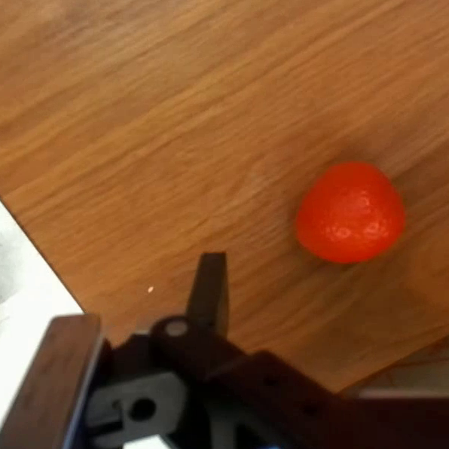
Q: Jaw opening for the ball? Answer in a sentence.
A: It's about 4.2 cm across.
